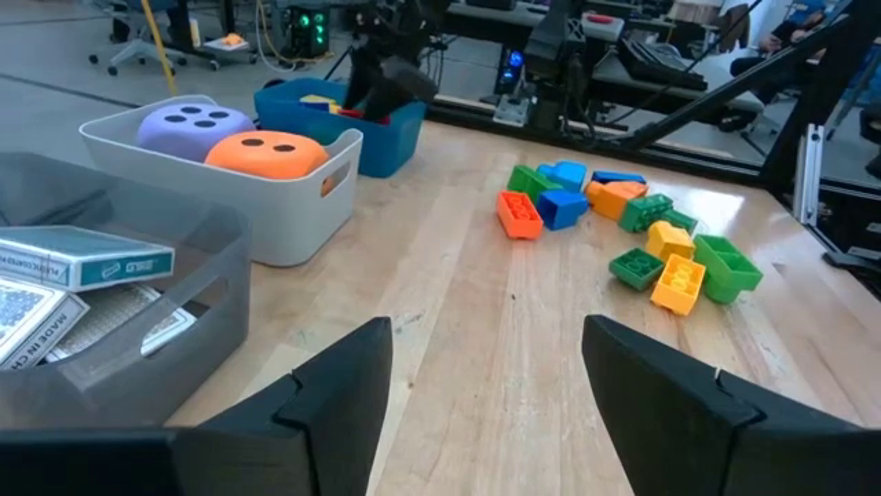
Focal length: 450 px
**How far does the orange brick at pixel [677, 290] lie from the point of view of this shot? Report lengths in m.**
0.383

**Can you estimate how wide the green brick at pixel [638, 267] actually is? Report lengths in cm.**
4.0

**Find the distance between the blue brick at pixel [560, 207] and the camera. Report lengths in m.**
0.473

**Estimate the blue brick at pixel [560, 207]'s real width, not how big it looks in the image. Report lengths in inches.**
2.2

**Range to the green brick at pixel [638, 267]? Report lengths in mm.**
410

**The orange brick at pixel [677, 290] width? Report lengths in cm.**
3.4

